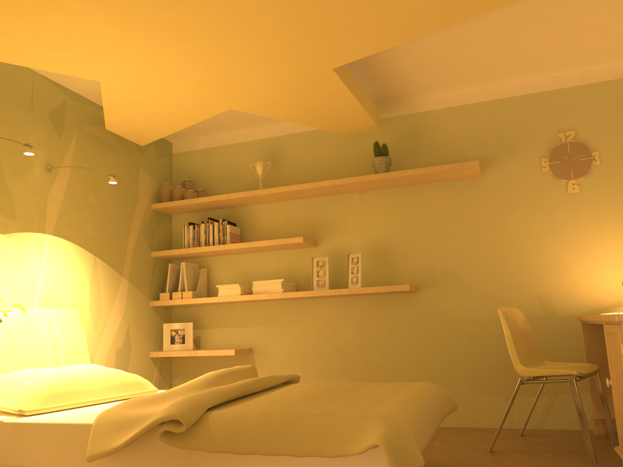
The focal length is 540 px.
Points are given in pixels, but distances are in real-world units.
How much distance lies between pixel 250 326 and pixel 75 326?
4.51 feet

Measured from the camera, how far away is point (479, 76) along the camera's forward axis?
3.78 m

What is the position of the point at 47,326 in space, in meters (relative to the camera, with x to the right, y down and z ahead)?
(-1.57, 0.55, 3.20)

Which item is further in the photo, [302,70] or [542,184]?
[542,184]

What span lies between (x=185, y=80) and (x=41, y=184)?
46.1 inches

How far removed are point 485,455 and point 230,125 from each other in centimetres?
309

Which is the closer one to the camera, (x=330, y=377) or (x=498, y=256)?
(x=498, y=256)

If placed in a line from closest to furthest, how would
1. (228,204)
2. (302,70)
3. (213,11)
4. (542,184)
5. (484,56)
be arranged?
1. (213,11)
2. (302,70)
3. (484,56)
4. (542,184)
5. (228,204)

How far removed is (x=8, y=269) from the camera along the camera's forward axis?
3117 millimetres

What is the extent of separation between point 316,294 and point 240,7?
2072mm

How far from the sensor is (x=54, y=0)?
7.64 ft

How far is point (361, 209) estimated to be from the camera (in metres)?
4.16

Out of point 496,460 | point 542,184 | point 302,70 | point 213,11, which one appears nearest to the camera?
point 213,11

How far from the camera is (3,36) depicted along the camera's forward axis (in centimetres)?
259

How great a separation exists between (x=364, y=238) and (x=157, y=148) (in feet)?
6.41

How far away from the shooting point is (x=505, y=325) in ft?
10.0

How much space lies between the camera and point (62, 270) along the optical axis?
138 inches

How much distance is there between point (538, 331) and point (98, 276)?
120 inches

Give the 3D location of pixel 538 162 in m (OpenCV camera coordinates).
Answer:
(1.58, -0.50, 3.77)

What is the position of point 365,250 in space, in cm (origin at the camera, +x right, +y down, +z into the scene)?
(41, 13, 410)

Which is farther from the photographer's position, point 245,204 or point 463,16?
point 245,204

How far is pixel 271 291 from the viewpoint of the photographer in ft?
13.3

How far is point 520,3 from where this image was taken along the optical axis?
2922mm
